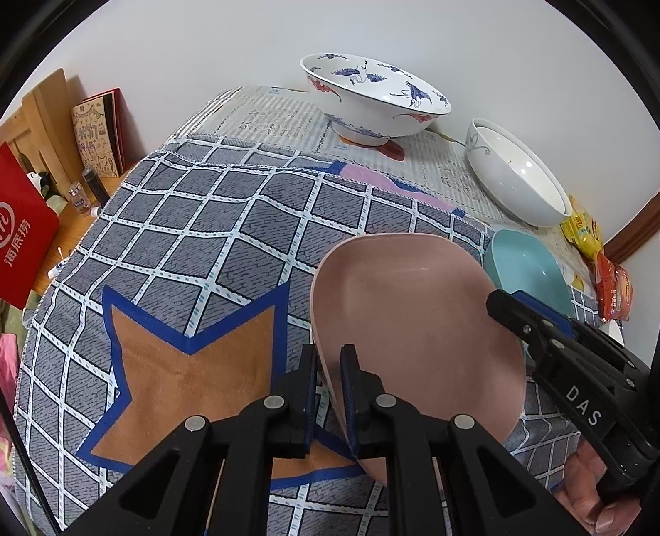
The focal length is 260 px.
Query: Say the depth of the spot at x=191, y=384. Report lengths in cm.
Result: 11.2
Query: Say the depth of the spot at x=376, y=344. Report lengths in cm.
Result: 14.2
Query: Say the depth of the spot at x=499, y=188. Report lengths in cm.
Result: 25.1
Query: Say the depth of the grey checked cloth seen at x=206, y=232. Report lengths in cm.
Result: 16.4
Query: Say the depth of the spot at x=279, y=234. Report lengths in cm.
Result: 17.6
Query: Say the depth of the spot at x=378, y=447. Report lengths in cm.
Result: 6.2
